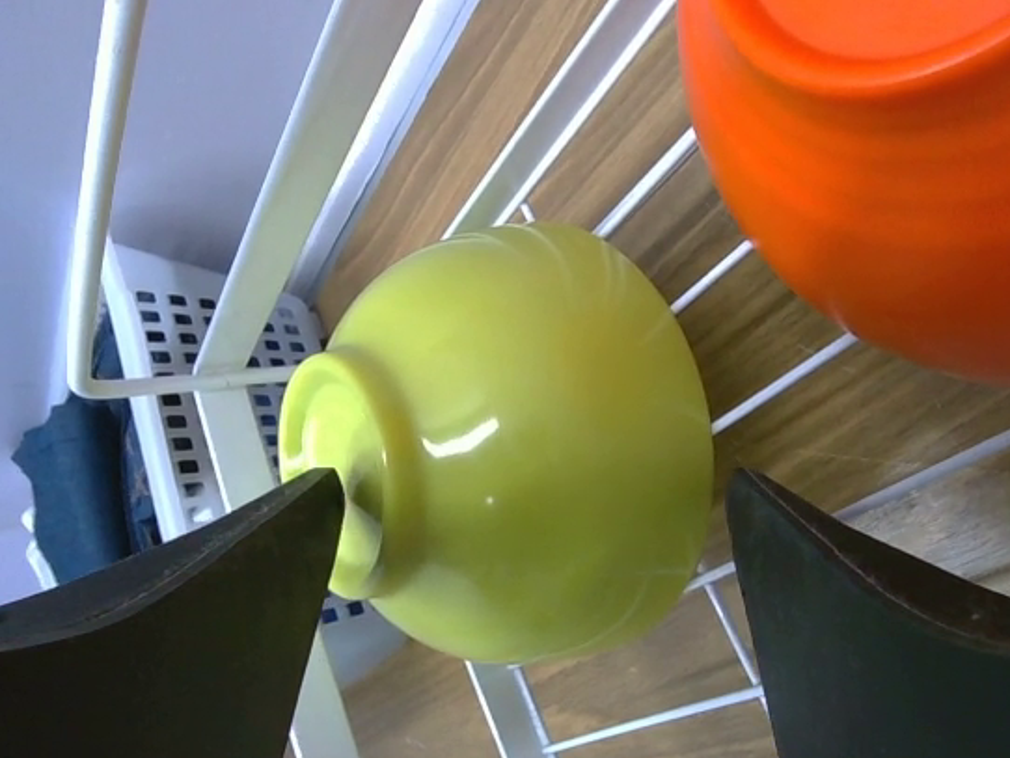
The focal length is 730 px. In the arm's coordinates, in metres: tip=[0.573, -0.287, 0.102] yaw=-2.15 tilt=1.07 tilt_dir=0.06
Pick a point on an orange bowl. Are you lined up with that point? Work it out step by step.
Orange bowl: at (925, 108)
Going straight down, the gripper lands at: (532, 484)
Gap right in the picture ≈ 0.085 m
Gap up in the picture ≈ 0.052 m
Picture right, in the arm's axes = (cos(yaw), sin(yaw)) = (cos(-2.15), sin(-2.15)) = (-0.547, -0.837)
Picture up, in the arm's axes = (-sin(yaw), cos(yaw)) = (0.837, -0.547)
Move = gap right × picture right + gap up × picture up = 0.085 × (-0.547, -0.837) + 0.052 × (0.837, -0.547) = (-0.003, -0.100) m
Target = tip + move = (0.573, -0.287) + (-0.003, -0.100) = (0.570, -0.387) m
Distance to move = √((-0.003)² + (-0.100)²) = 0.100 m
Lined up (within 0.02 m)? 0.100 ≥ 0.02, so no
